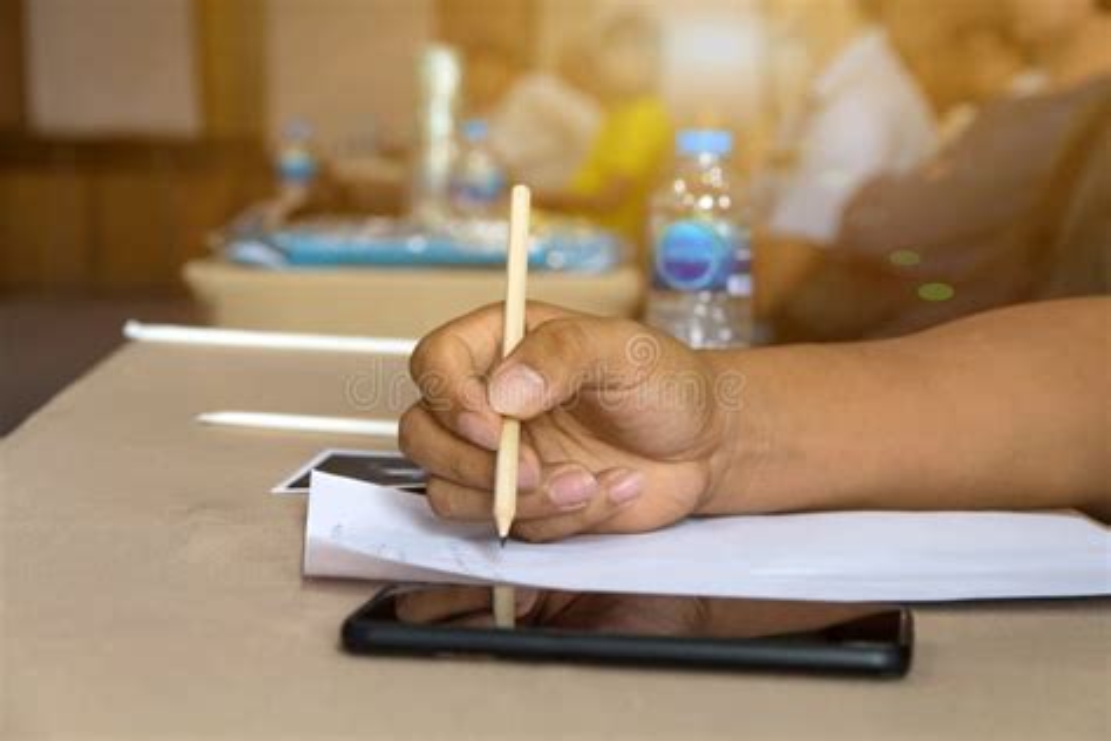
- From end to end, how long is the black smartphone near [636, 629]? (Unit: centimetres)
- around 15.2 cm
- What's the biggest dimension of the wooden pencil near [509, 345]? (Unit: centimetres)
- around 10.4 cm
